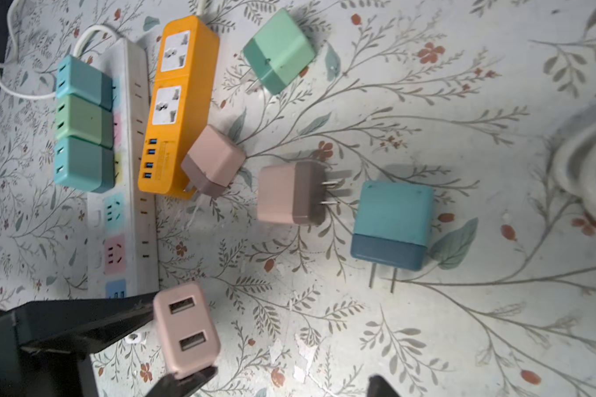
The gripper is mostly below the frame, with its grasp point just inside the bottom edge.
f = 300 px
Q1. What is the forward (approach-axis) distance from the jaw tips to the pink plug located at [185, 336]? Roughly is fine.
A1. Estimated 5cm.

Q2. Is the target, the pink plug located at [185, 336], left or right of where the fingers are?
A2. Confirmed: left.

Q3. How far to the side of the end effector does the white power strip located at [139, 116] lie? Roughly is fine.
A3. 15cm to the left to line up with the white power strip located at [139, 116].

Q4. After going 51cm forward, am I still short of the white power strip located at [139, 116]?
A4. no

